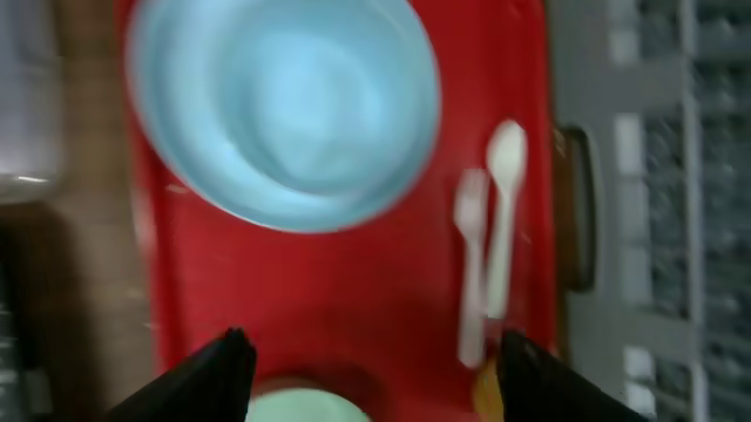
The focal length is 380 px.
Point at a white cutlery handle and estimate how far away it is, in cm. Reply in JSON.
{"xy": [499, 264], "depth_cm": 30.9}
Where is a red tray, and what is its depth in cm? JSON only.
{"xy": [340, 299], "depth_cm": 27.0}
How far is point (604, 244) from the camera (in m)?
0.318
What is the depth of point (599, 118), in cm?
30.7
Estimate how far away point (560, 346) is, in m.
0.358
